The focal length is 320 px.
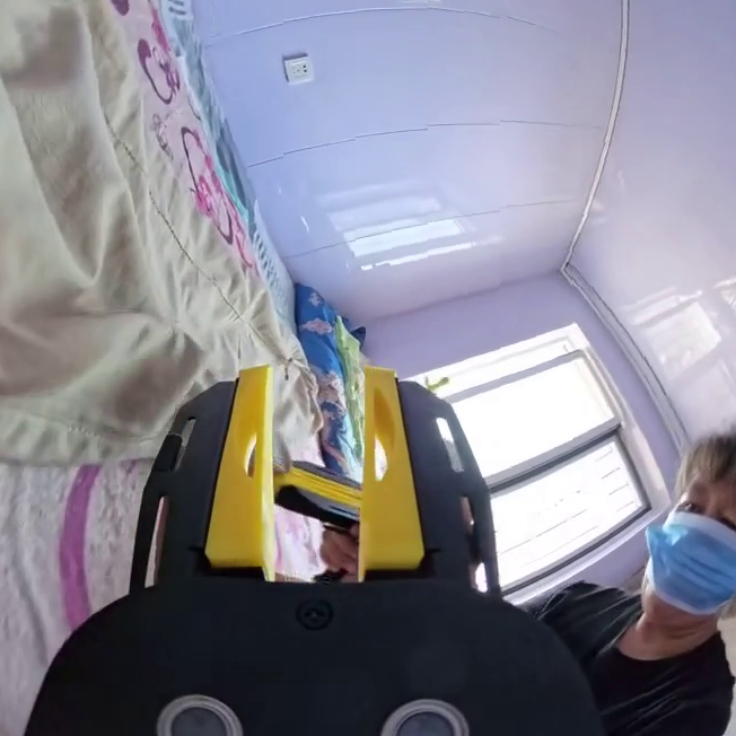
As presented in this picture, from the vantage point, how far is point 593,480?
1799 mm

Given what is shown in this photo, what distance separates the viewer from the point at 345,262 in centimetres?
170.3

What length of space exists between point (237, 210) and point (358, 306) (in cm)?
131.2

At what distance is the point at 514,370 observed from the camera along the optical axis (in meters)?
2.080

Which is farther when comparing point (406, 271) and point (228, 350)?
point (406, 271)

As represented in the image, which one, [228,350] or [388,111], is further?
[388,111]

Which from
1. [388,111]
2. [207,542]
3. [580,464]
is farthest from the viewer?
[580,464]

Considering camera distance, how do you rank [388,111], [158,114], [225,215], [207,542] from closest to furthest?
[207,542], [158,114], [225,215], [388,111]

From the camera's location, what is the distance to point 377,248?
169.0cm

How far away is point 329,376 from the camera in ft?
4.362

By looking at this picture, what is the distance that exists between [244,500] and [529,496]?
7.102ft

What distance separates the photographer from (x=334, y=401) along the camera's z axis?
126.8 centimetres

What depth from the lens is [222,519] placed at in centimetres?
6.4

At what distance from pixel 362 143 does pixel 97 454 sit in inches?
57.92

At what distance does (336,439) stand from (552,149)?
1.907 metres

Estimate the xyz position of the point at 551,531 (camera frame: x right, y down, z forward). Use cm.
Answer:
(120.4, 102.0, 170.6)

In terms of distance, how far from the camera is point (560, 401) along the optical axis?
1.927 meters

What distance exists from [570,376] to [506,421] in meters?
0.626

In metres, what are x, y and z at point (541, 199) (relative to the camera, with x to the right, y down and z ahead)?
(1.103, -1.023, 1.664)

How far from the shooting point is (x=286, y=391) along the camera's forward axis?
2.291ft

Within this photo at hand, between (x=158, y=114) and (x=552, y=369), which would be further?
(x=552, y=369)

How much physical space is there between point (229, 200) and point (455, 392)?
1725mm

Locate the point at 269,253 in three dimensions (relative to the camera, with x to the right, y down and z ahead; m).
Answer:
(-0.398, -0.476, 1.211)
